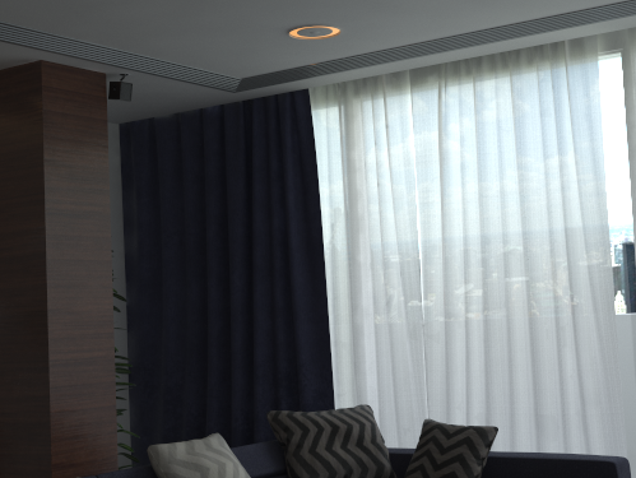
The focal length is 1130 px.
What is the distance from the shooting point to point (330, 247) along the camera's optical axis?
22.0ft

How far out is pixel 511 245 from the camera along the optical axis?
19.8ft

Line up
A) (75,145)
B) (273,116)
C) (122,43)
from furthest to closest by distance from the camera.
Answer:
(273,116)
(75,145)
(122,43)

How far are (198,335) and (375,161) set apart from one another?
1638mm

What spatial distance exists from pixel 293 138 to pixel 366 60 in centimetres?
96

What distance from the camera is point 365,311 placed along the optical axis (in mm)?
6551

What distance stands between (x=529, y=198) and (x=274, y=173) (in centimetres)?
165

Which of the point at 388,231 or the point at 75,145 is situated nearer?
the point at 75,145

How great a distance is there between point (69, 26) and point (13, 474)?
7.45ft

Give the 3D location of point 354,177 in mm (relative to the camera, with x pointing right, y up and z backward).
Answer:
(217, 360, -6604)

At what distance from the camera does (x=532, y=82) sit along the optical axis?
6.02 metres

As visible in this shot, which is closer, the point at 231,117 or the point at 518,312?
the point at 518,312

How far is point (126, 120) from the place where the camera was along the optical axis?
24.4 ft

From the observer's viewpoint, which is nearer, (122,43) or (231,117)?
(122,43)

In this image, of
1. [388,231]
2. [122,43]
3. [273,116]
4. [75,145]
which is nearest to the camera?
[122,43]

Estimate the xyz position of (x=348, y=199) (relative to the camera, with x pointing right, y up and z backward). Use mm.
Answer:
(178, 231, -6572)

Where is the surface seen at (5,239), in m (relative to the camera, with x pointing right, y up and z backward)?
(-1.60, 0.00, -5.77)

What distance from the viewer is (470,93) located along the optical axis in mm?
6227

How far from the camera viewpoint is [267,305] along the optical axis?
6.85 meters

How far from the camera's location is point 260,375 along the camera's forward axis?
6.81 meters

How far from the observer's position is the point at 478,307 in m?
6.17

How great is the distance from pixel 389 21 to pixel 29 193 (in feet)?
6.57

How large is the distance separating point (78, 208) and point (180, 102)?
54.2 inches
